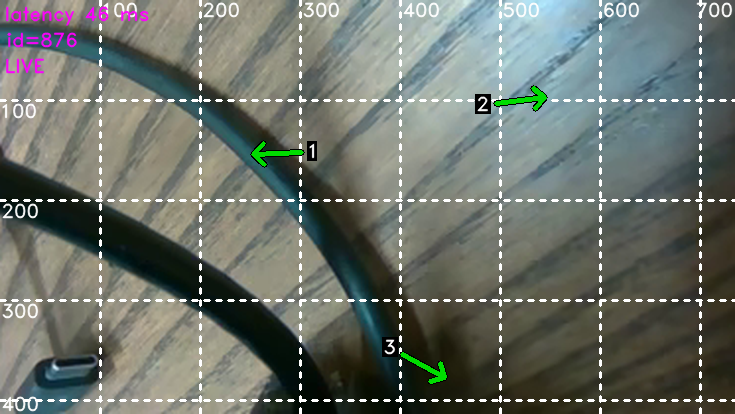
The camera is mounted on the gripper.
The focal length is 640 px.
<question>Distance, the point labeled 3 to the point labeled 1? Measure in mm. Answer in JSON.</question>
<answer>{"estimate_mm": 41}</answer>
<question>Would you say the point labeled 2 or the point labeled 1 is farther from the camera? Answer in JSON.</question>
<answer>{"estimate": "point labeled 1"}</answer>
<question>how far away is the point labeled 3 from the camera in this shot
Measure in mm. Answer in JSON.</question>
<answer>{"estimate_mm": 90}</answer>
